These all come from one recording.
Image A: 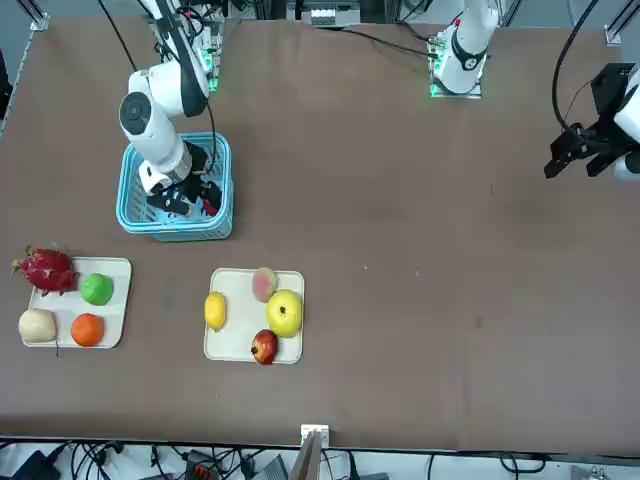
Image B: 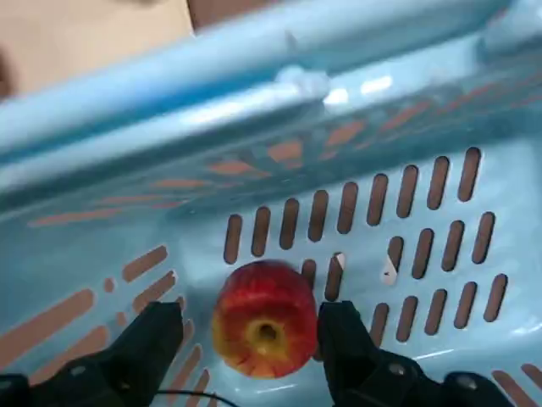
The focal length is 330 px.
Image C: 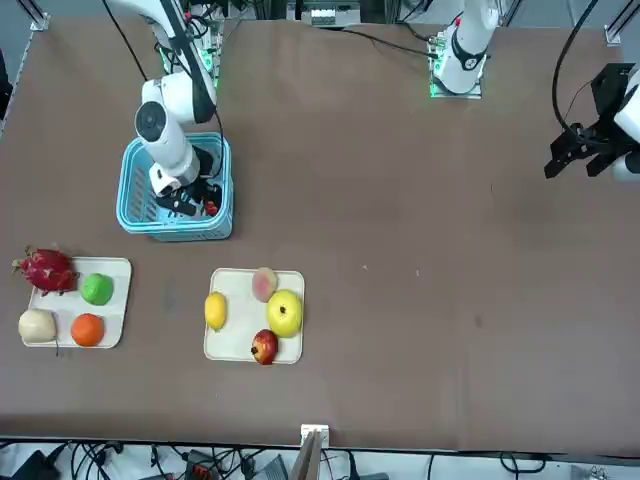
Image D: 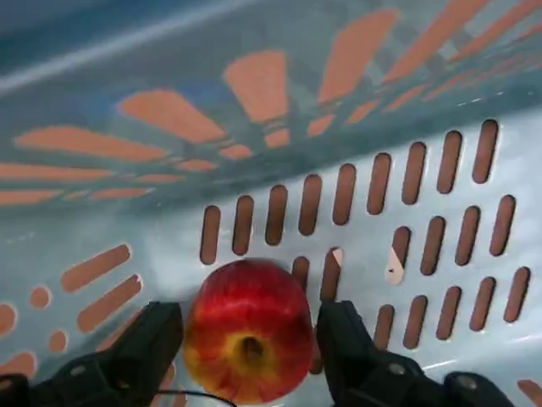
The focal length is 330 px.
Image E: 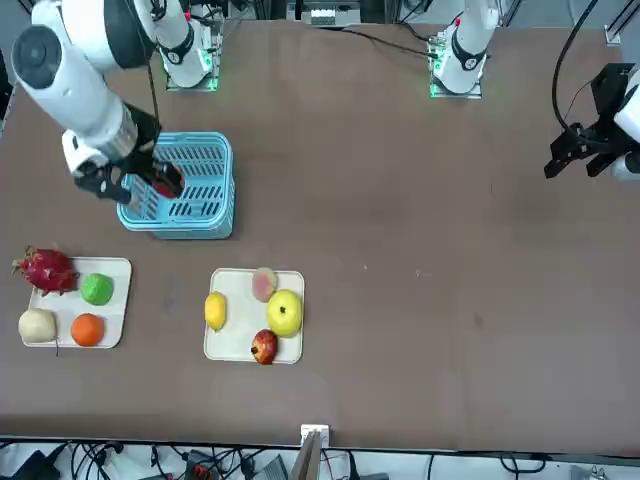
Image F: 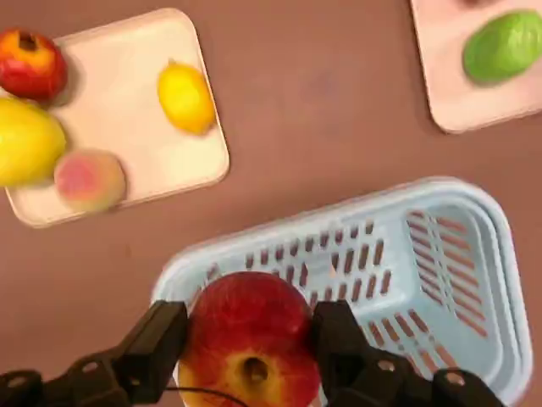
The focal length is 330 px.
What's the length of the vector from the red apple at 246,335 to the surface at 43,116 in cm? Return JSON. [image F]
{"answer_cm": 40.7}

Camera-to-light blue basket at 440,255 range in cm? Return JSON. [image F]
{"answer_cm": 37.5}

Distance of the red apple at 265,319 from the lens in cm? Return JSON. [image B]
{"answer_cm": 18.8}

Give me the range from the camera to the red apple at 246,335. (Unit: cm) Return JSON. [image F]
{"answer_cm": 12.1}

